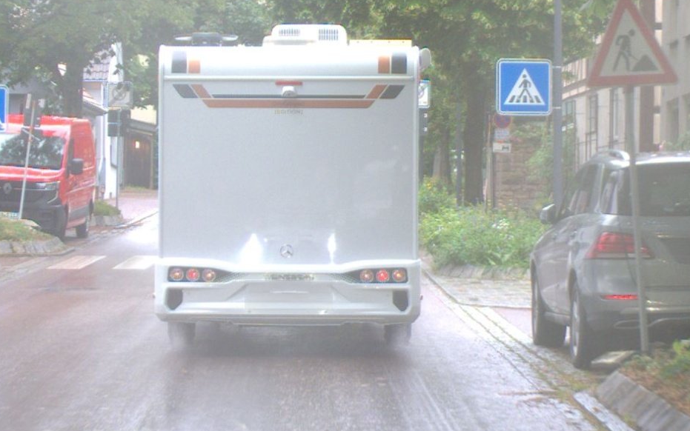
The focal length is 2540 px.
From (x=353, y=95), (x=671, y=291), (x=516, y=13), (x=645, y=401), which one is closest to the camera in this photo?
(x=645, y=401)

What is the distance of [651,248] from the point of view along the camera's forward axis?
64.4 feet

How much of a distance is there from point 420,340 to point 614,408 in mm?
4151

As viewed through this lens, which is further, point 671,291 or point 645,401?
point 671,291

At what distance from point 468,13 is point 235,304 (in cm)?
2587

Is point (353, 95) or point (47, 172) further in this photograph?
point (47, 172)

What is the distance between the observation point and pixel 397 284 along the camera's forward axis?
68.1 ft

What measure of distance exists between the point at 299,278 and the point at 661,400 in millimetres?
5543

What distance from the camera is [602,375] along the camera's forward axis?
64.9 feet

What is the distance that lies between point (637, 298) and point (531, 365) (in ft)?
4.26

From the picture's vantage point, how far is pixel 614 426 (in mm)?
16087

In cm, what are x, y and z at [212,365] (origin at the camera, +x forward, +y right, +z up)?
(2051, -107, -120)

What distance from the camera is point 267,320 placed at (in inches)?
824

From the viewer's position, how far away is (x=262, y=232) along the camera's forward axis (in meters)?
21.0

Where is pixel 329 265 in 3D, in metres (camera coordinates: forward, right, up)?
(20.96, -0.13, -0.41)

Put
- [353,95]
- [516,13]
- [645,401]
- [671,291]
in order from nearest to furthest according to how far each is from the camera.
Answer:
[645,401] < [671,291] < [353,95] < [516,13]

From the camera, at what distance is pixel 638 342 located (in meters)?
20.2

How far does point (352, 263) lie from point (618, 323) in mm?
2650

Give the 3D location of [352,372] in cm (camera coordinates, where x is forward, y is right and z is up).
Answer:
(2065, 6, -126)

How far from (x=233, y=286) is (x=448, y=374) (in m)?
1.90

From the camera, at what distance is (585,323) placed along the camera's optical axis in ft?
65.1

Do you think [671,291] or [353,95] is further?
[353,95]

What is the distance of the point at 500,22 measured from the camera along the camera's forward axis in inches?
1813
